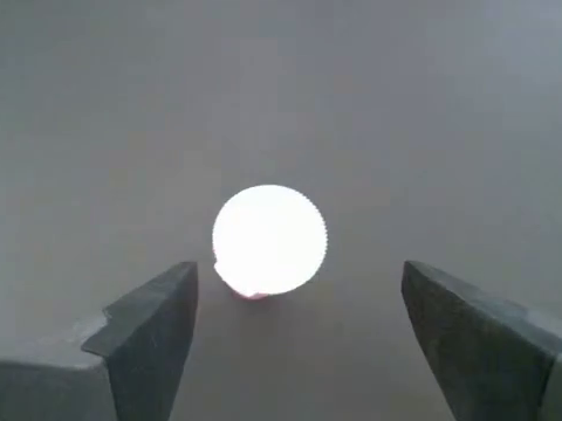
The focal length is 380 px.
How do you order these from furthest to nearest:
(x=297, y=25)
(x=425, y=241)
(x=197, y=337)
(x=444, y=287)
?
(x=297, y=25) → (x=425, y=241) → (x=197, y=337) → (x=444, y=287)

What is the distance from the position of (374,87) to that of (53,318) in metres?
0.17

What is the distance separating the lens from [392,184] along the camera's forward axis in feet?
0.55

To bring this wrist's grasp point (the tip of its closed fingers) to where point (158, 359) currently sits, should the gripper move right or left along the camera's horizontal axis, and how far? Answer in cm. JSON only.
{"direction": "left", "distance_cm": 3.0}

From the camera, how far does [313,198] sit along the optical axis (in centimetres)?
15.9

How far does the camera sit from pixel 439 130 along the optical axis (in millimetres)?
180

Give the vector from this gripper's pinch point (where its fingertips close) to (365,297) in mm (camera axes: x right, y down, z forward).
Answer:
(29, 14, 41)

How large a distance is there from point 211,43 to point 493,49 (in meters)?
0.14

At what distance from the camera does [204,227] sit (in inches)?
5.86

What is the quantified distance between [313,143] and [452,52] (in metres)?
0.09

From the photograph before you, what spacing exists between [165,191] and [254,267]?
3.09 inches

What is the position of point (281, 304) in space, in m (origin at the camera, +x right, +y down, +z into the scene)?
(0.000, 0.036, 0.145)

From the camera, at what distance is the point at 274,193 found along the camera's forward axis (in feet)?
0.29

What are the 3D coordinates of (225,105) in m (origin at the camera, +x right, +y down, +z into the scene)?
(-0.025, -0.046, 0.166)

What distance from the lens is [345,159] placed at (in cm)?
16.7

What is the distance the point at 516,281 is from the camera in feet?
0.54

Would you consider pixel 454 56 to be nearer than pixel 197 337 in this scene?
No

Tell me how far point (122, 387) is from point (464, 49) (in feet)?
0.69

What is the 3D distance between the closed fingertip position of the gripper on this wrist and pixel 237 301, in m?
0.04

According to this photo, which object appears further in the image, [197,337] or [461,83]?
[461,83]

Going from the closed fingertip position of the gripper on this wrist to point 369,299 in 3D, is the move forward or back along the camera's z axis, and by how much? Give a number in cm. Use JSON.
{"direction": "forward", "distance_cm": 4.1}

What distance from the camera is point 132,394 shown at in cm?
6.7

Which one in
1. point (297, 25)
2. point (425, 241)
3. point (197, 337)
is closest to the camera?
point (197, 337)

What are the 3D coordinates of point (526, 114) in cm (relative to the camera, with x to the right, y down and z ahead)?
(12.0, -4.7, 19.1)

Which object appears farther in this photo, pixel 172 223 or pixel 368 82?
pixel 368 82

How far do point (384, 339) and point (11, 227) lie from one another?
149 millimetres

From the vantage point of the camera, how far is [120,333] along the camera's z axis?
2.51 inches
